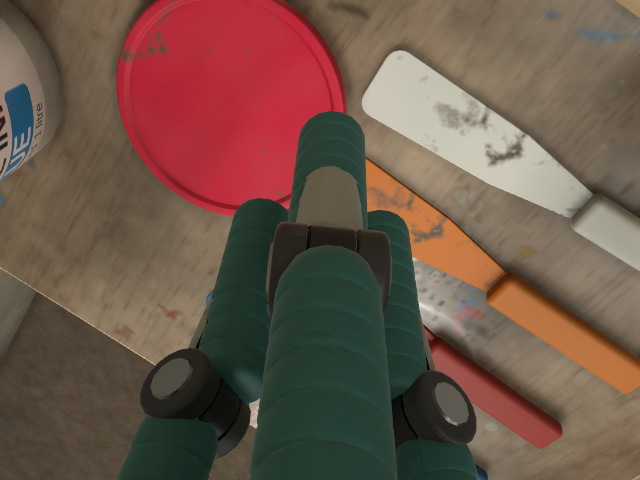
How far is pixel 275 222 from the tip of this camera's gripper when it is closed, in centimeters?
1.1

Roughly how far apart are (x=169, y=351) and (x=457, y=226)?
0.728 feet

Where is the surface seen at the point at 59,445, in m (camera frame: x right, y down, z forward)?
(-0.852, 0.672, 2.009)

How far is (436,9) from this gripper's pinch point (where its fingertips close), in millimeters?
192

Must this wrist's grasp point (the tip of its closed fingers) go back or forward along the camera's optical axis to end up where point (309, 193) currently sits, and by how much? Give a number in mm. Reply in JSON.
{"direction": "back", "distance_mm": 30}

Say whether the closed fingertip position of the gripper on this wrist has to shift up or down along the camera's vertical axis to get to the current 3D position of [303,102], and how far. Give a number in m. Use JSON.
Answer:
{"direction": "up", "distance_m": 0.067}

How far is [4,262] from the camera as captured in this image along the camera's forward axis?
16.50 inches

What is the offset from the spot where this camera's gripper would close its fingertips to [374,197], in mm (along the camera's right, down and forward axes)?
(29, -21, 204)

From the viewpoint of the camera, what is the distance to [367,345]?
6.5 cm

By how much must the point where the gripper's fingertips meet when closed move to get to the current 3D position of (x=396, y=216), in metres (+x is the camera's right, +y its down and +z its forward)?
(0.017, -0.003, 0.009)

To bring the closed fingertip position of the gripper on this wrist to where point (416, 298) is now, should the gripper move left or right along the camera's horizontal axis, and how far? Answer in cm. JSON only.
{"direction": "right", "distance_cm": 1.9}

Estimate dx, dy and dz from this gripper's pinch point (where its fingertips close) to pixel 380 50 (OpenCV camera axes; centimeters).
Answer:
(2.9, -9.0, 16.6)

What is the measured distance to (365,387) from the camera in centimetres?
6.0

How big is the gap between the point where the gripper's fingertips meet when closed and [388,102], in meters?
0.191

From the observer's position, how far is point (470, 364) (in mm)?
374

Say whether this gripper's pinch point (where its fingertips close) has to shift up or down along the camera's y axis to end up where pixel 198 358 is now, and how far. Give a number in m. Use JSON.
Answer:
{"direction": "down", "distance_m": 0.022}

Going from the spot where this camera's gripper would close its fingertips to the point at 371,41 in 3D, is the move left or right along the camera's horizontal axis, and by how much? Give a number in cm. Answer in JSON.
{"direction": "right", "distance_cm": 2.4}

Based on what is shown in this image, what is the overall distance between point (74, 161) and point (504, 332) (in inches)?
10.86

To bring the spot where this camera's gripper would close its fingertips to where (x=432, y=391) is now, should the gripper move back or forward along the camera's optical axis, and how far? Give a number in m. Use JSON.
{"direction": "back", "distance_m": 0.026}

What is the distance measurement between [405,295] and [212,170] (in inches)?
9.32
